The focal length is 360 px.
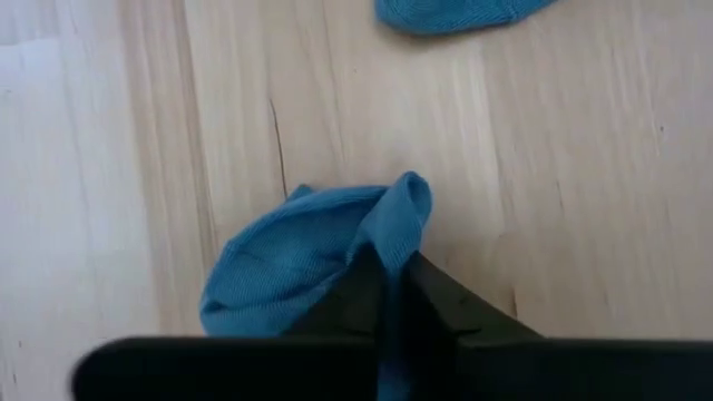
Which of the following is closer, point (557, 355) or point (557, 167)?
point (557, 355)

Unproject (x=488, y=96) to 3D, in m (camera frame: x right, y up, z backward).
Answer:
(0.041, 0.033, -0.114)

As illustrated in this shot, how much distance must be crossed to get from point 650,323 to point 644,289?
1.1 cm

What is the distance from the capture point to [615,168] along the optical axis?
110 mm

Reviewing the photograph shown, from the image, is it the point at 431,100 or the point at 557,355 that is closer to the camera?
the point at 557,355

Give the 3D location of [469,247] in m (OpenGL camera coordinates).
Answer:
(0.036, -0.015, -0.115)

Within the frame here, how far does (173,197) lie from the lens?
0.129 meters

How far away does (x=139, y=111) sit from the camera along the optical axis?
13.0 cm

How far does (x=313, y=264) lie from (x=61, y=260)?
10.1 centimetres

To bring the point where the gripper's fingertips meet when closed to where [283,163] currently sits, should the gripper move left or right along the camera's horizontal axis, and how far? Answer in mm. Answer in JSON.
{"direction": "left", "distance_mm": 36}

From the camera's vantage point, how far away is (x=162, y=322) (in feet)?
0.430

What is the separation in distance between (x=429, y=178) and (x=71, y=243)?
134mm

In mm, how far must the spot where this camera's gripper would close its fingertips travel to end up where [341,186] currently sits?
30

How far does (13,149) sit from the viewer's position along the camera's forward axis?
5.35 inches

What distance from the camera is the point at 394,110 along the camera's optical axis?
11.7 centimetres

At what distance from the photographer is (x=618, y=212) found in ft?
0.361

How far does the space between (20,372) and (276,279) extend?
114 mm

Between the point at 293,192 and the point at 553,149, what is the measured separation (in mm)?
84

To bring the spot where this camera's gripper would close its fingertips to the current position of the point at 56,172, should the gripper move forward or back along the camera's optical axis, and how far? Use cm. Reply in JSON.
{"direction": "forward", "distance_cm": 2.6}

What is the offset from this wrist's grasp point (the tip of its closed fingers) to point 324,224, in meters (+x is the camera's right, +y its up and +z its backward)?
(-0.021, 0.011, -0.004)

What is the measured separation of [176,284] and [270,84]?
0.260ft

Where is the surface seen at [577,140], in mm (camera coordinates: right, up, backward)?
(68, 19, -111)

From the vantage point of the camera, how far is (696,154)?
107 mm

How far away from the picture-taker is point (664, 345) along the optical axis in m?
0.035

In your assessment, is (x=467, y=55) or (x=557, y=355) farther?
(x=467, y=55)
